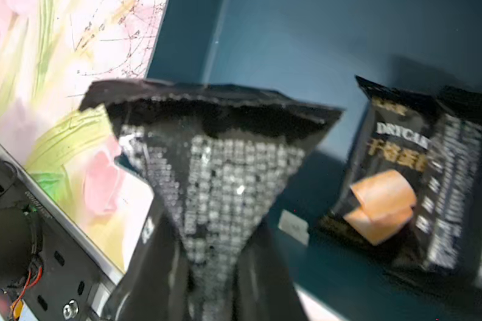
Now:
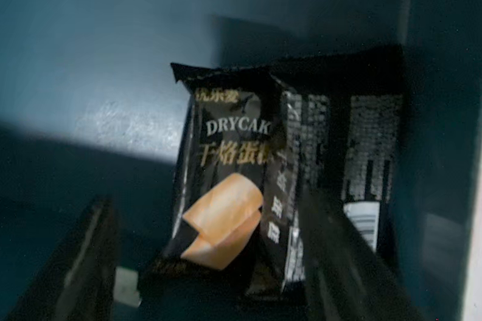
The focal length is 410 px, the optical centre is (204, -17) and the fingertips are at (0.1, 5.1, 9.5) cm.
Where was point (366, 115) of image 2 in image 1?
out of view
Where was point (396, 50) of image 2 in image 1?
out of view
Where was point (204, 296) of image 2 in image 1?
[358, 258]
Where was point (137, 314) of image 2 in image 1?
[306, 247]
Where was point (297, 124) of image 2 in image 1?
[454, 140]
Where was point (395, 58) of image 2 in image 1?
out of view
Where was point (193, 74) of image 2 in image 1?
[372, 86]
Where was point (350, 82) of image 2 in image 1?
out of view
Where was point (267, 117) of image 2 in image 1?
[427, 135]
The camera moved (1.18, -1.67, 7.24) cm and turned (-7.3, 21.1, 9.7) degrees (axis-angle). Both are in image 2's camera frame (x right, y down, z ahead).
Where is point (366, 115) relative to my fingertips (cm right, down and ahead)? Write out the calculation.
Match in image 1: out of view, so can't triangulate
Depth by eye ≈ 13.4 cm
Right of the camera ≈ 5.3 cm
Down from the camera ≈ 4.0 cm
Offset = (right, down, depth) - fingertips = (5.3, 4.0, 13.4) - (0.1, 5.1, 9.5) = (5.2, -1.1, 3.9) cm
Would closing now pinch that exact spot? no
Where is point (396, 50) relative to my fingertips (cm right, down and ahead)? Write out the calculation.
Match in image 1: out of view, so can't triangulate
Depth by eye ≈ 14.8 cm
Right of the camera = (x - centre x) * depth / focal length = (396 - 204) * 14.8 / 410 = 6.9 cm
Down from the camera = (y - centre y) * depth / focal length = (50 - (-17)) * 14.8 / 410 = 2.4 cm
Offset = (right, down, depth) - fingertips = (6.9, 2.4, 14.8) - (0.1, 5.1, 9.5) = (6.8, -2.7, 5.3) cm
Would closing now pinch that exact spot? no
